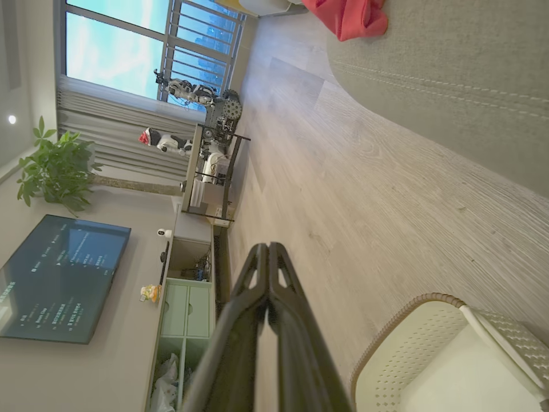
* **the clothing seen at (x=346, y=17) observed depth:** 32.3 cm.
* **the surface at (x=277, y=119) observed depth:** 183.1 cm.
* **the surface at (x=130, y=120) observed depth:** 361.0 cm.
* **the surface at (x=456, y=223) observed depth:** 55.7 cm.
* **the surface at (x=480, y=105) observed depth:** 22.8 cm.
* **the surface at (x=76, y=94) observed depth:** 341.9 cm.
